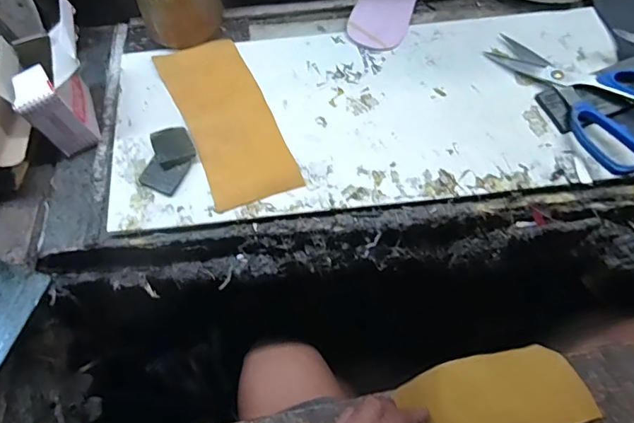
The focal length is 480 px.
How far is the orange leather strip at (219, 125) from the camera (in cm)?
46.6
